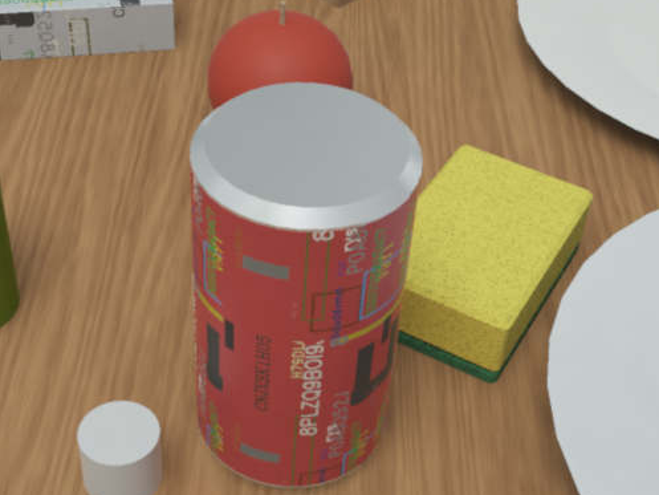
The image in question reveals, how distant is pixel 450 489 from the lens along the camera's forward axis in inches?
15.11

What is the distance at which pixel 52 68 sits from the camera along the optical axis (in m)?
0.553

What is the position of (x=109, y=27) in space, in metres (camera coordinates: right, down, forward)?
(-0.107, -0.107, 0.555)

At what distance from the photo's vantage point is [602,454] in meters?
0.375

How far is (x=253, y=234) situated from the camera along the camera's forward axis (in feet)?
0.996

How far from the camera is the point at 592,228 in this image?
0.489 metres

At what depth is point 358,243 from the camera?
0.307 meters

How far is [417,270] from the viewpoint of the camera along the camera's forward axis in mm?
416

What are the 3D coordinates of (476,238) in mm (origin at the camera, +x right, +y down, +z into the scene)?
(56, -4, 431)

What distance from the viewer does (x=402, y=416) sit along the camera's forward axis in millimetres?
406
